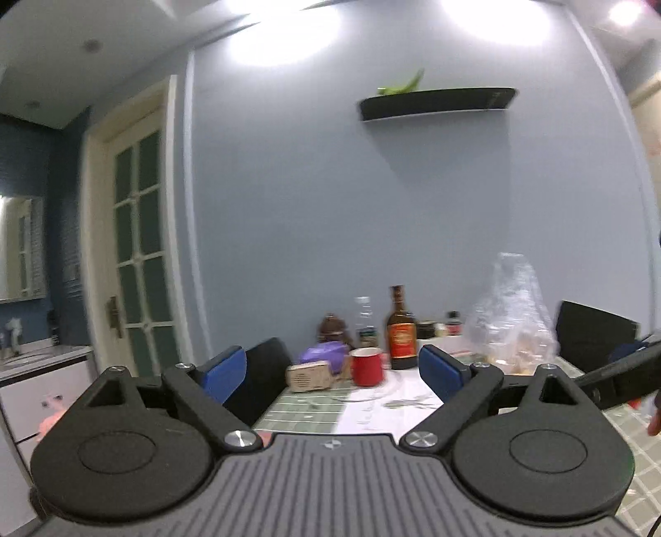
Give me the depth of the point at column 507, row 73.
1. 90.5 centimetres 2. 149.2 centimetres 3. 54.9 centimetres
1

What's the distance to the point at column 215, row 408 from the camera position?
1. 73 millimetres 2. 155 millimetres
1

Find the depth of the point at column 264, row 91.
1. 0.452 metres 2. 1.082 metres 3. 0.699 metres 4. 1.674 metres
2

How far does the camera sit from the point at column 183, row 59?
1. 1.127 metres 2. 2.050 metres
1

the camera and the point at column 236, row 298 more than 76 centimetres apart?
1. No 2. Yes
2

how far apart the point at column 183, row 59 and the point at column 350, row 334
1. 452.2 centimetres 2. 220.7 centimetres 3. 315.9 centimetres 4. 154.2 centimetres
4

